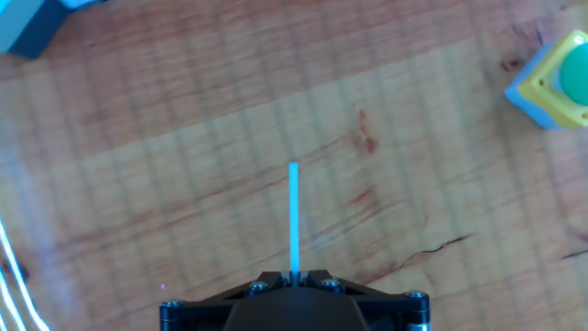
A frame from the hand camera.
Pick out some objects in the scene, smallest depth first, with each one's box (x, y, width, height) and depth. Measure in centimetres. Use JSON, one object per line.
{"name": "yellow and blue block", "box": [504, 30, 84, 100], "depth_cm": 40.5}
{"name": "blue box", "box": [0, 0, 73, 59], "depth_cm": 44.7}

